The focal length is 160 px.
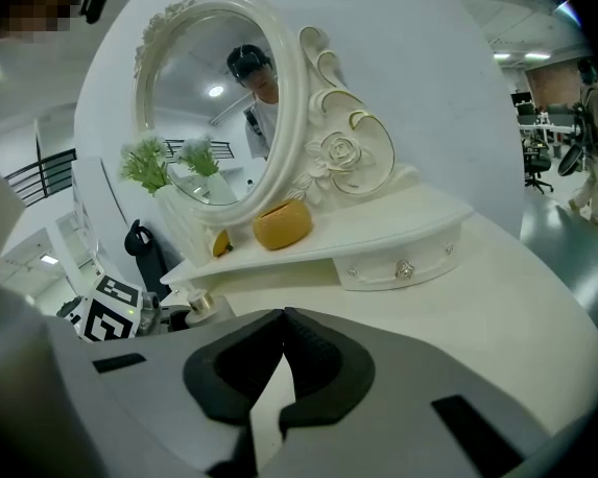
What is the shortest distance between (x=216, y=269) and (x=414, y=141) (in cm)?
43.4

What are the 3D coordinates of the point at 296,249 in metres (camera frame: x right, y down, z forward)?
(-0.003, 0.016, 0.221)

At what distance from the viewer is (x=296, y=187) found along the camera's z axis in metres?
0.287

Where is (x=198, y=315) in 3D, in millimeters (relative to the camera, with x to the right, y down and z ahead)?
(-131, 104, 176)

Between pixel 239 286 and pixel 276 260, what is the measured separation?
0.204 meters

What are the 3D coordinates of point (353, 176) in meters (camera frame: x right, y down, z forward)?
(0.092, -0.103, 0.247)

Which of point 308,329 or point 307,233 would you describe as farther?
point 307,233

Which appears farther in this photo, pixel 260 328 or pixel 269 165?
pixel 269 165

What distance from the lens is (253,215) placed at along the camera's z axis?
328 mm

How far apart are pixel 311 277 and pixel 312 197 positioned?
15.0cm

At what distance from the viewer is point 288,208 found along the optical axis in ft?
0.742

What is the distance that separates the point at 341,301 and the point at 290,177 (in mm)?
225

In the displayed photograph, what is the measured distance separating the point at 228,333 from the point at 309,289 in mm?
208

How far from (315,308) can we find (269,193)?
21.9 centimetres

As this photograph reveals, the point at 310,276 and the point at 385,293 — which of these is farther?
the point at 310,276

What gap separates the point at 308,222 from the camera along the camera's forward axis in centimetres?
24.5

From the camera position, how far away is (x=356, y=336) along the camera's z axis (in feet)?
0.242

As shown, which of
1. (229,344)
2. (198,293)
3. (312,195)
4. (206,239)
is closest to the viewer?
(229,344)

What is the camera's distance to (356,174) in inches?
9.60

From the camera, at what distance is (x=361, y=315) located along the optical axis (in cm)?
18.8

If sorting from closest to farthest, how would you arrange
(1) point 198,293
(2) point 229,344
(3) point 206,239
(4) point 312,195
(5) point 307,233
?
1. (2) point 229,344
2. (1) point 198,293
3. (5) point 307,233
4. (4) point 312,195
5. (3) point 206,239

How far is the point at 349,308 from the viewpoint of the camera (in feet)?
0.672

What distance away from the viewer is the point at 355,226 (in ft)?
0.685
